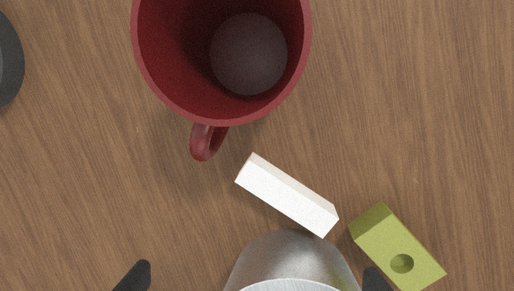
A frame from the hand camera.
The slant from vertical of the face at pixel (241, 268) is 6°.
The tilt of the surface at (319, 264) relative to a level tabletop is 85°.
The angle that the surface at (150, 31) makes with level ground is 89°.
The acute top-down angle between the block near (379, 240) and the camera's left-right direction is 46°.
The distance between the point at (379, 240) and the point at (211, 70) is 171 mm.
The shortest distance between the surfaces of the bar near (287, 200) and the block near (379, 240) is 19 mm.
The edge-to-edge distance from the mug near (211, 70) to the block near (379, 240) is 116 mm.
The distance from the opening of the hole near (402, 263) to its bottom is 8 mm.
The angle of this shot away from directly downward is 15°.
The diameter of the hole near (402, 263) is 17 mm.
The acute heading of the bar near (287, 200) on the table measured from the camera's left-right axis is 33°.
